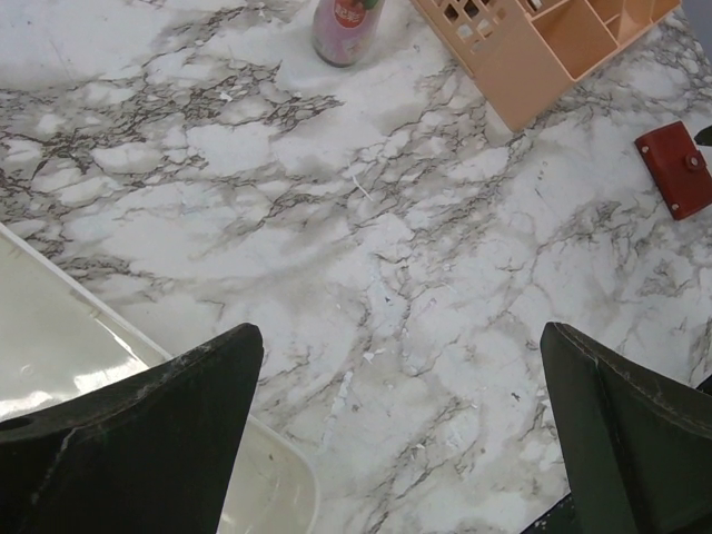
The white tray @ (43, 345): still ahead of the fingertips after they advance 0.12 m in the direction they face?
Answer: Nope
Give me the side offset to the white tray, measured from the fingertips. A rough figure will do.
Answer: Left by 0.21 m
